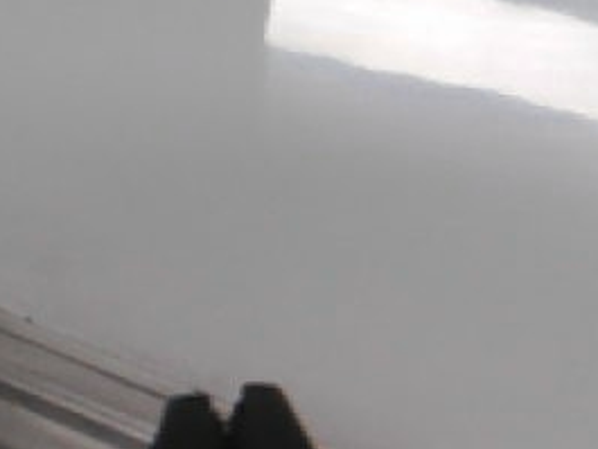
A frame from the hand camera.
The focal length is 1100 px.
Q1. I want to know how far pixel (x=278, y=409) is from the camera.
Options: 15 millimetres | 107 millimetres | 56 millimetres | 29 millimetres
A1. 107 millimetres

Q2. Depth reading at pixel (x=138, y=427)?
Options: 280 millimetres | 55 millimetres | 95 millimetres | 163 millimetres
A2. 163 millimetres

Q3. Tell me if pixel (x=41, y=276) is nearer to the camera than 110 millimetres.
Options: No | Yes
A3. No

